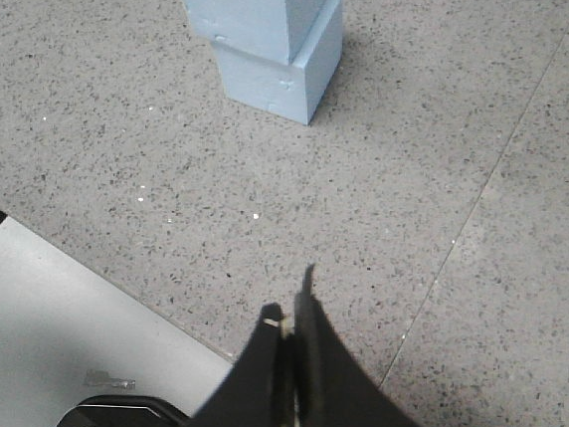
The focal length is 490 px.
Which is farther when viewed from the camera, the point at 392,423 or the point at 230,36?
the point at 230,36

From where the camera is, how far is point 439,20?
13.69 inches

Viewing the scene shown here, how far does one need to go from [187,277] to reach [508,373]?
0.595ft

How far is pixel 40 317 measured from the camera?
40.39 inches

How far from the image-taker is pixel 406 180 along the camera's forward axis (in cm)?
30.2

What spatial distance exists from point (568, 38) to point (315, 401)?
35.5cm

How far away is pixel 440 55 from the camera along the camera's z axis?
1.104 ft

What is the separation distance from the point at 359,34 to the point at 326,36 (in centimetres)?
7.3

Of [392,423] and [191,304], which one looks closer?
[392,423]

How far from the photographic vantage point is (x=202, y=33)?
27.5 centimetres

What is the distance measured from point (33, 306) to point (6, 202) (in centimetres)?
82.8

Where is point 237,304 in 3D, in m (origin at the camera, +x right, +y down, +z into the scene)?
(-0.027, 0.051, 0.279)

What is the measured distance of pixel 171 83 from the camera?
0.340 m

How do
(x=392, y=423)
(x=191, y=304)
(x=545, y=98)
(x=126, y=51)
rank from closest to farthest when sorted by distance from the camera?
(x=392, y=423)
(x=191, y=304)
(x=545, y=98)
(x=126, y=51)

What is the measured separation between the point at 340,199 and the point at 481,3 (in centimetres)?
18.4

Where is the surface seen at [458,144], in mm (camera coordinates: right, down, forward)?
(109, -43, 310)

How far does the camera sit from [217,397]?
0.076m

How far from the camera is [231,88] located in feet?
1.047

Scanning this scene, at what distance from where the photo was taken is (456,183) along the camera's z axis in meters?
0.300

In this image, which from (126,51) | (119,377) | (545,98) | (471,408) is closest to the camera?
(471,408)

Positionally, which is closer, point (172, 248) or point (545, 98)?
point (172, 248)

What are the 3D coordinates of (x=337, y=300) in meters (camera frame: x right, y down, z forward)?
(0.030, 0.049, 0.277)

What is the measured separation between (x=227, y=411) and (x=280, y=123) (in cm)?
26.6
